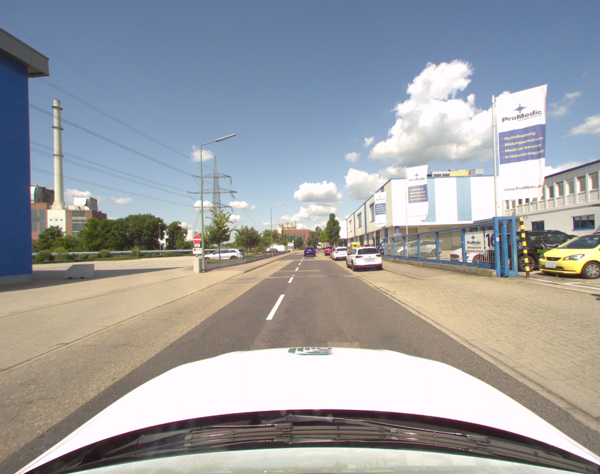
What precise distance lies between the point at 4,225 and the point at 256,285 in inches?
556

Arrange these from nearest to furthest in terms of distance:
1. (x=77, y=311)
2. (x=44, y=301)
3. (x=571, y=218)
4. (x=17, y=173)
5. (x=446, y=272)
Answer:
(x=77, y=311)
(x=44, y=301)
(x=446, y=272)
(x=17, y=173)
(x=571, y=218)

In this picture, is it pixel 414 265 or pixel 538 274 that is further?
pixel 414 265

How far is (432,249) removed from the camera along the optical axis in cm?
1512

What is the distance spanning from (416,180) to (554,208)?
19.1 metres

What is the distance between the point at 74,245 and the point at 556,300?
100523 mm

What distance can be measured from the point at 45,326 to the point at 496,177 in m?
14.8

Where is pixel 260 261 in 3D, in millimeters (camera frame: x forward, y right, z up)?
(31478, -4591, -2803)

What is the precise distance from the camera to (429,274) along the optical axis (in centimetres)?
1174

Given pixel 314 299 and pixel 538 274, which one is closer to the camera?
pixel 314 299

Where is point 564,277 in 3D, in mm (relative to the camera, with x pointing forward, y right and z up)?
(8713, 8759, -1326)

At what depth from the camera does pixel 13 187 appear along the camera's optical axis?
1488 centimetres

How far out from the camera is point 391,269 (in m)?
15.9

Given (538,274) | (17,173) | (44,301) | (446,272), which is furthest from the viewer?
(17,173)

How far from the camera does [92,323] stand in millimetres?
6211

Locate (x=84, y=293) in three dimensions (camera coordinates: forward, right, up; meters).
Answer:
(10.55, -8.28, -2.13)

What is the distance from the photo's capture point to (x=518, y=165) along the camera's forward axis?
1021 cm

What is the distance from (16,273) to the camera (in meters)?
14.7

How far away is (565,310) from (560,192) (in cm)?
3088

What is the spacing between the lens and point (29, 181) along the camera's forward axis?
15.6 metres

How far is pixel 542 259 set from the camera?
383 inches

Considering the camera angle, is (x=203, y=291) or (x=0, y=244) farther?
(x=0, y=244)

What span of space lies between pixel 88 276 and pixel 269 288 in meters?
13.5
